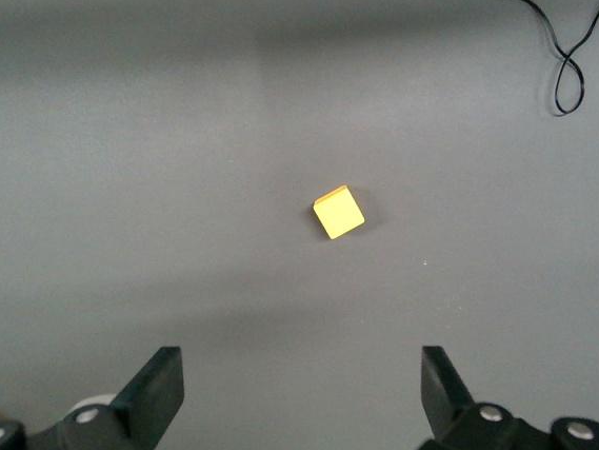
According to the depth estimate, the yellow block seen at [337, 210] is 20.6 inches from the camera.
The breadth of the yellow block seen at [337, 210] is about 1.9 inches.
